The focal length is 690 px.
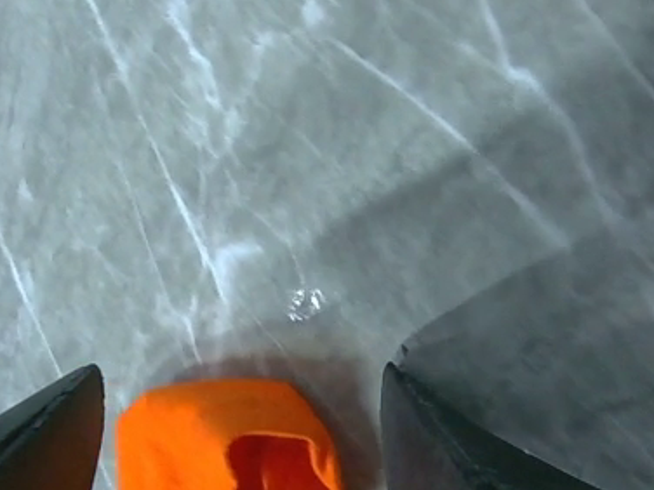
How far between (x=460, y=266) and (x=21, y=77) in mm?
150

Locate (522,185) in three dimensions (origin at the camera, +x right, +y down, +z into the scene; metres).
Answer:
(0.032, -0.010, 0.118)

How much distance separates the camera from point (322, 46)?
0.439 ft

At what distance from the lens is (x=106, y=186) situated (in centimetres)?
19.5

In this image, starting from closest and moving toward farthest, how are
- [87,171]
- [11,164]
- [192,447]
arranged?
[192,447], [87,171], [11,164]

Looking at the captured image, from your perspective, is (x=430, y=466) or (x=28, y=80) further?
(x=28, y=80)

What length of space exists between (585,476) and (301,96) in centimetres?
9.1

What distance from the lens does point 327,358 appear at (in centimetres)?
16.1

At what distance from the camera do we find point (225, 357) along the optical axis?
0.186m

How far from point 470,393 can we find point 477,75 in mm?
61

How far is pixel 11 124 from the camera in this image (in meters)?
0.218

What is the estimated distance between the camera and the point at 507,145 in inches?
4.63

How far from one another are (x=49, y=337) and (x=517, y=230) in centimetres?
19.7

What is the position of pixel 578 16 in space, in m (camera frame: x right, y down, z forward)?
(0.036, -0.033, 0.105)

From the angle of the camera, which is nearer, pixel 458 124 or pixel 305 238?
pixel 458 124

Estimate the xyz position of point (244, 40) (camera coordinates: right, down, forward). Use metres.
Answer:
(-0.018, -0.043, 0.145)

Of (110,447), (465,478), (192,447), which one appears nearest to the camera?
(465,478)

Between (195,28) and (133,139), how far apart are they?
0.041 meters

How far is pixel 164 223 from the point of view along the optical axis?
18.3cm

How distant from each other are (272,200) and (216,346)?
0.053 m

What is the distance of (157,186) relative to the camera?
0.181 meters

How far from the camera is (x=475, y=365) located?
13.5cm

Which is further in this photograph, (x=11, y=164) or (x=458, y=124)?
(x=11, y=164)
